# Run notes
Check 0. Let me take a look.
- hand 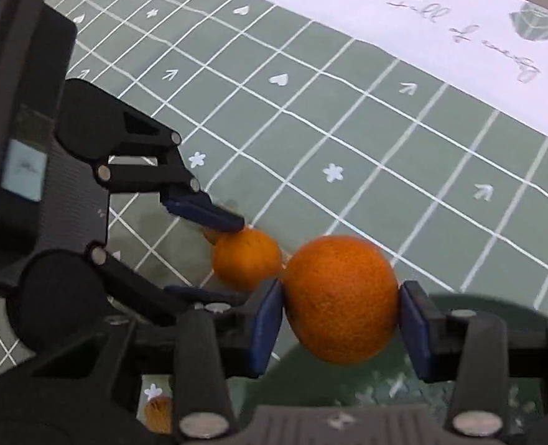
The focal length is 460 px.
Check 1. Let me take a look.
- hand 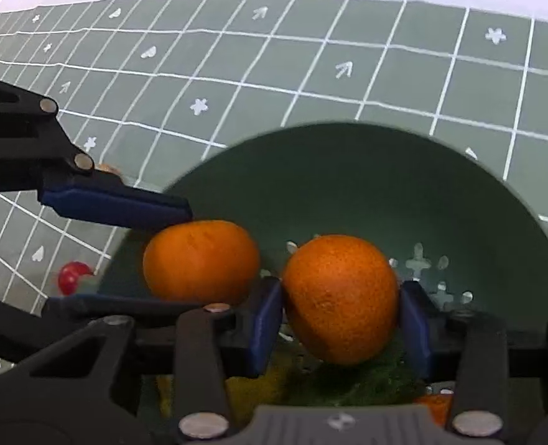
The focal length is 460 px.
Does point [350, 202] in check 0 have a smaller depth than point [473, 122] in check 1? no
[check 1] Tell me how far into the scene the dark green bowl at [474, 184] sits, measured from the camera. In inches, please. approximately 6.4 inches
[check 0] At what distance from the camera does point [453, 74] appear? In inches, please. approximately 13.7 inches
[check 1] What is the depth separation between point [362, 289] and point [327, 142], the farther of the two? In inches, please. approximately 2.0 inches
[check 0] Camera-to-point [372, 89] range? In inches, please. approximately 14.0 inches
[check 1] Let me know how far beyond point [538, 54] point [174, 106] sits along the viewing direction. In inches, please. approximately 3.8 inches
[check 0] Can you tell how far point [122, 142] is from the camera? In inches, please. approximately 8.6 inches
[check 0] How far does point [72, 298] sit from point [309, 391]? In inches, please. approximately 5.0 inches
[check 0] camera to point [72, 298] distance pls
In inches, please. approximately 6.9 inches
